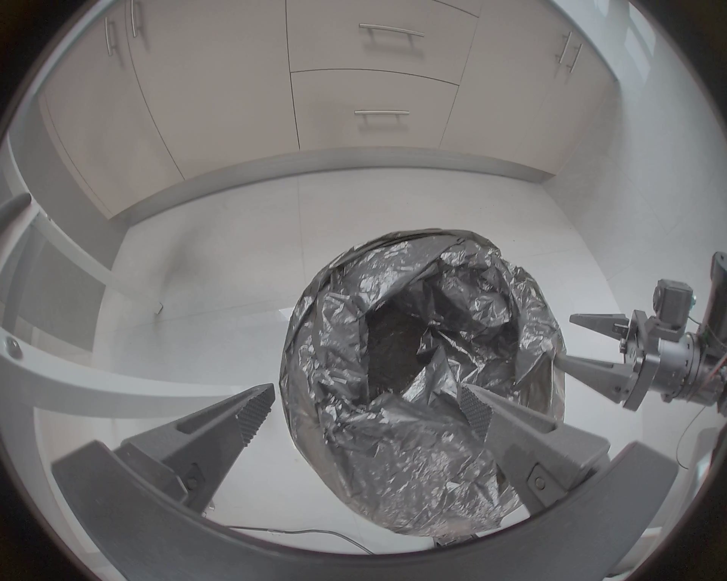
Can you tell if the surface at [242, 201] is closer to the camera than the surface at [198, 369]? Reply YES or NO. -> NO.
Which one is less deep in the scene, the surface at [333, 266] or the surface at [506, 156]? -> The surface at [333, 266].
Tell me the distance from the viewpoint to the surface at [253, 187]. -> 22.3 inches.
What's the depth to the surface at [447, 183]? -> 25.2 inches.
